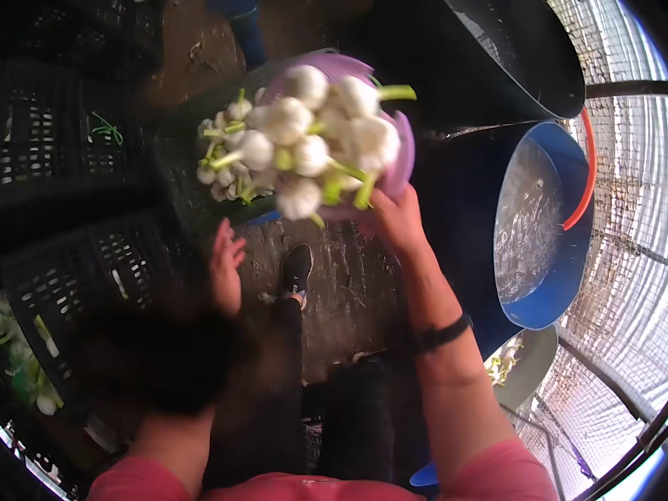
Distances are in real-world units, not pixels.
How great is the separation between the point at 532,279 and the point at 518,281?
8.1 cm

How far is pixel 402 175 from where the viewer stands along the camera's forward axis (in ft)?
0.981

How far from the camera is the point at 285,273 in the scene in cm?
85.7

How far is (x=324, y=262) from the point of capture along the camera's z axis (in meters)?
0.876

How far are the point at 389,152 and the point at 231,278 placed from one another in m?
0.287

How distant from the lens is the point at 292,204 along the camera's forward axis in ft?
1.020

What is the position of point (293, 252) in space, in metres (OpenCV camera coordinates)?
(-0.135, 0.005, 0.844)

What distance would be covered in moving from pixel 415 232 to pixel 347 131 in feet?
0.497

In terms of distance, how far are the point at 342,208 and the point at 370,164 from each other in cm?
11.6

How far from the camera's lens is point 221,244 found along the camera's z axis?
385 mm

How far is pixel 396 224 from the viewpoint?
31.7cm

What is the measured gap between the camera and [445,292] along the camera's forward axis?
0.306m

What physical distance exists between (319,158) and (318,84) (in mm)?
93

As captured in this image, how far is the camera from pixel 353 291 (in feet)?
3.013

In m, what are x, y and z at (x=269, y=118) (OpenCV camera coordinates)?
(-0.076, -0.158, 0.272)

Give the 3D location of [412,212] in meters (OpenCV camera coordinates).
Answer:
(0.102, -0.050, 0.323)

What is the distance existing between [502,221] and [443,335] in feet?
1.746

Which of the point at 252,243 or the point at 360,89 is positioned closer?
the point at 360,89

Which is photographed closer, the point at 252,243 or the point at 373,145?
the point at 373,145

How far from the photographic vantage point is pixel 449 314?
296mm
